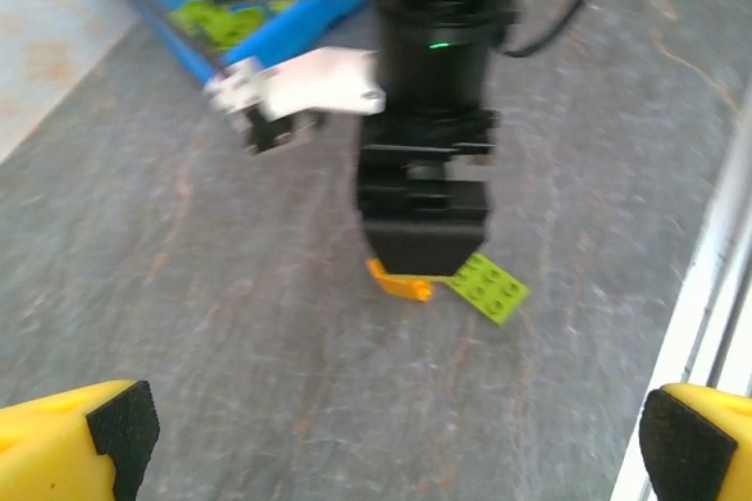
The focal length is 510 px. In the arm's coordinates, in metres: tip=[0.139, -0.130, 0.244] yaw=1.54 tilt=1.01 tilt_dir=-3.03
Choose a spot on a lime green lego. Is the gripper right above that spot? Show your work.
Lime green lego: at (482, 283)
Spot straight below the gripper: (497, 482)
Gap right in the picture ≈ 0.003 m
Gap up in the picture ≈ 0.123 m
Picture right, in the arm's axes = (cos(yaw), sin(yaw)) = (cos(1.54), sin(1.54)) = (0.031, 1.000)
Picture up, in the arm's axes = (-sin(yaw), cos(yaw)) = (-1.000, 0.031)
Move = gap right × picture right + gap up × picture up = 0.003 × (0.031, 1.000) + 0.123 × (-1.000, 0.031) = (-0.123, 0.007) m
Target = tip + move = (0.139, -0.130) + (-0.123, 0.007) = (0.016, -0.123) m
Length of the move = √((-0.123)² + 0.007²) = 0.123 m
Lined up (within 0.02 m)? 0.123 ≥ 0.02, so no
